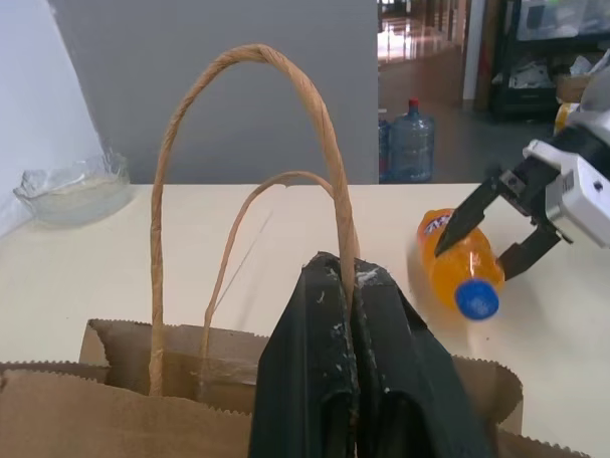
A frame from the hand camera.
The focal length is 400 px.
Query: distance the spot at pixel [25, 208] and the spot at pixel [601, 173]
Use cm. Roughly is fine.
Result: Around 77 cm.
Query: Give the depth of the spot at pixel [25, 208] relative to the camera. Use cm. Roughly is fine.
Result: Roughly 65 cm from the viewpoint.
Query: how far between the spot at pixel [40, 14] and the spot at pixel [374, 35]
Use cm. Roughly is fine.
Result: 56 cm or so.
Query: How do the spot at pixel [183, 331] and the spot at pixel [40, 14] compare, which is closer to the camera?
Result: The spot at pixel [183, 331] is nearer the lens.
